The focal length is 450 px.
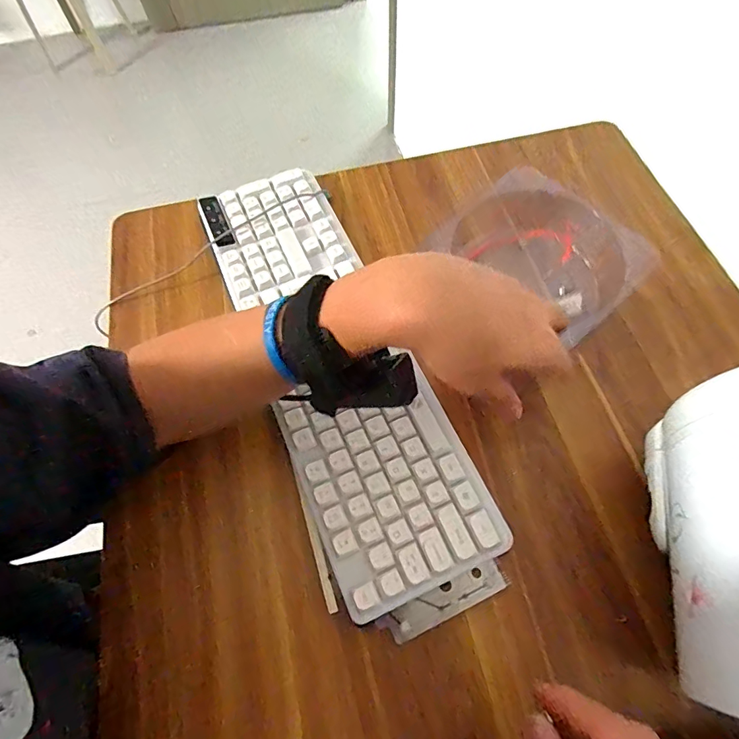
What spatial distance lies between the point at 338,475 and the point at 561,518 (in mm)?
173

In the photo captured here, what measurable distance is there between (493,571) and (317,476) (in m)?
0.145

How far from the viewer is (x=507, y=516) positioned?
0.350m

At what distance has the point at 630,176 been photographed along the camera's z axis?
511 millimetres

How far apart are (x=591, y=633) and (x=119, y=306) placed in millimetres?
495

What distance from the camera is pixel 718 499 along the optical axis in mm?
244

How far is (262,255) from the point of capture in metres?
0.444

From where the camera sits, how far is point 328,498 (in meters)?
0.337

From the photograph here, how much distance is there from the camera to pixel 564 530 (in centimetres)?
33.9

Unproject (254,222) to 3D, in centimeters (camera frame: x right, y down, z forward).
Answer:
(-11.6, -14.8, 45.4)

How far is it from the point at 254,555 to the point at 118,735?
13.2cm

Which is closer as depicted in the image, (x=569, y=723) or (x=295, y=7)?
(x=569, y=723)

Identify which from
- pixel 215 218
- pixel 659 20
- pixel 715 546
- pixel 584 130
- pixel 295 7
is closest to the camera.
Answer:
pixel 715 546

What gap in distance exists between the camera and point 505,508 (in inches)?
13.90

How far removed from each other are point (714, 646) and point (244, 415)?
304mm

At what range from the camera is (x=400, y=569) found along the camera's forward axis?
12.31 inches

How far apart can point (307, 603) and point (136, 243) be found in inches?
15.62

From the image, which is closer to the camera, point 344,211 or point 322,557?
point 322,557

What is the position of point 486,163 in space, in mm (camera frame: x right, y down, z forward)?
(137, -240, 523)

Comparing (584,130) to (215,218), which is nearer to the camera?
(215,218)

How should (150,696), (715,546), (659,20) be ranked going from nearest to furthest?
(715,546) < (150,696) < (659,20)

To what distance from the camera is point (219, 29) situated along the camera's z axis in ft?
6.794

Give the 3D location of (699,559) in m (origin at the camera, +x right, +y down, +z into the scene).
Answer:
(0.179, 0.103, 0.244)
